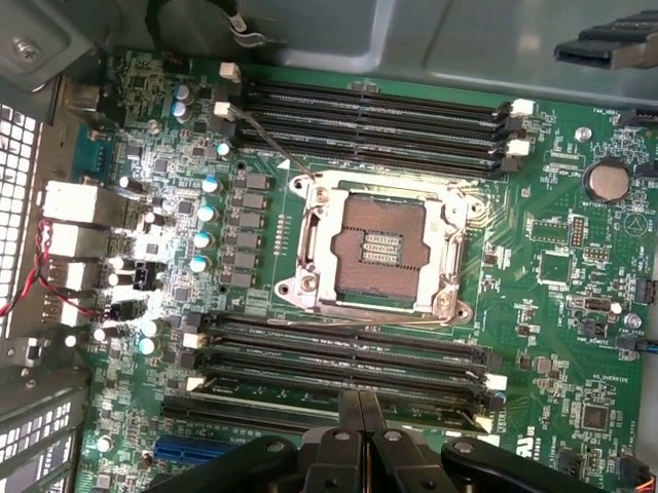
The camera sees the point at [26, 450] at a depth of 17.3 cm.
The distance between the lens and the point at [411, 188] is 21.4 cm.
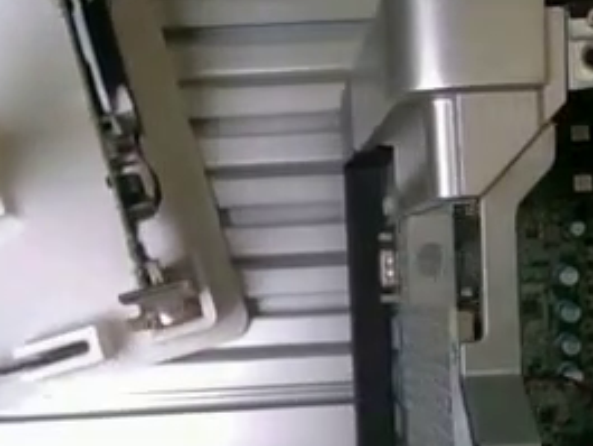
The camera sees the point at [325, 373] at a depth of 38.6 cm.
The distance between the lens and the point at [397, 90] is 23.0 cm.
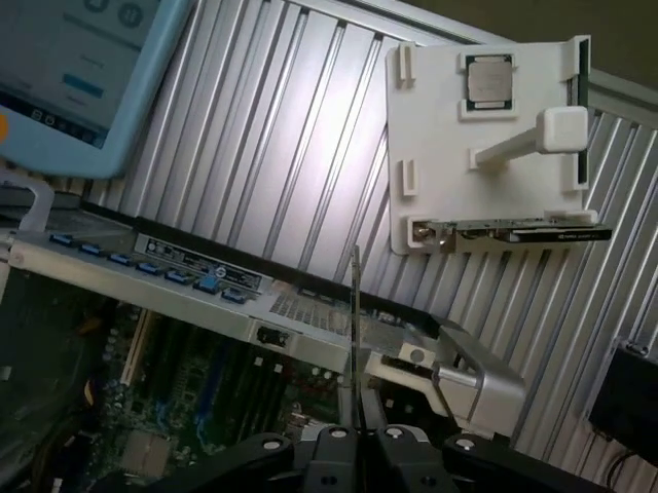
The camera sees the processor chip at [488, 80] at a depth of 39.2 cm.
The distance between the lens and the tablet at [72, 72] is 37.9 cm.
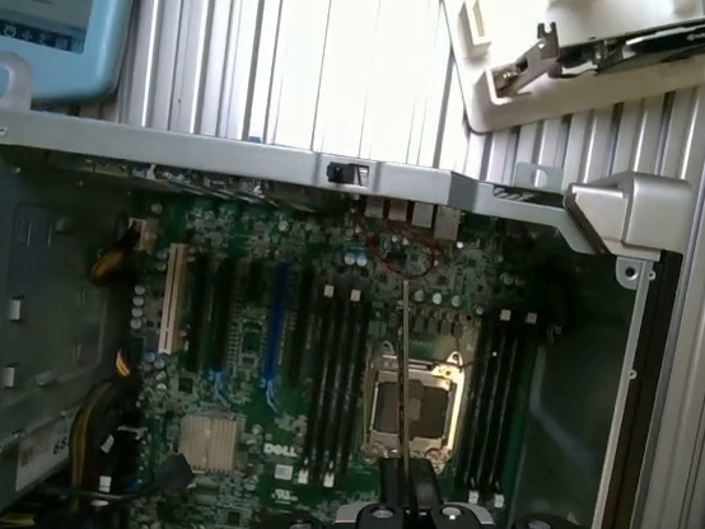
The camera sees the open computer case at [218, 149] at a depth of 24.5 cm.
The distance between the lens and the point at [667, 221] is 23.8 cm.
